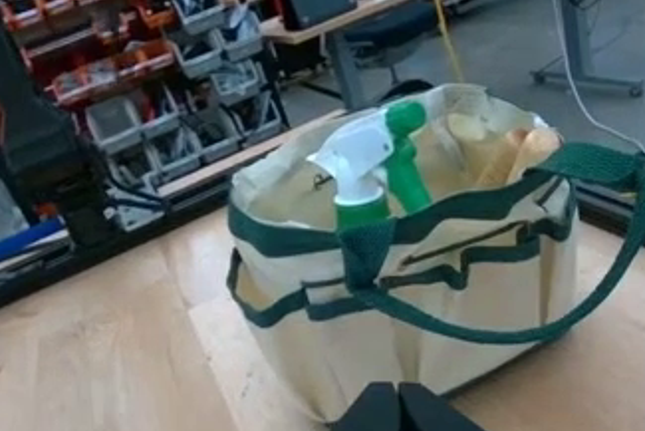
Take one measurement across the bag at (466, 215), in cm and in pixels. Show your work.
Real size ~ 18.2 cm
Edge pixels: (250, 326), (602, 146)
Size in pixels = sqrt((602 - 250)**2 + (326 - 146)**2) = 395 px
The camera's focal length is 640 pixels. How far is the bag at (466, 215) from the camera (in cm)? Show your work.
Depth = focal length * real size / size in pixels = 640 * 18.2 / 395 = 29.5 cm
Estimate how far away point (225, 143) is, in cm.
235.7
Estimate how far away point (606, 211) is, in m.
0.468
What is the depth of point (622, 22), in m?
3.778
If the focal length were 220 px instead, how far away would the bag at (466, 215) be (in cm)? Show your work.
Depth = focal length * real size / size in pixels = 220 * 18.2 / 395 = 10.1 cm
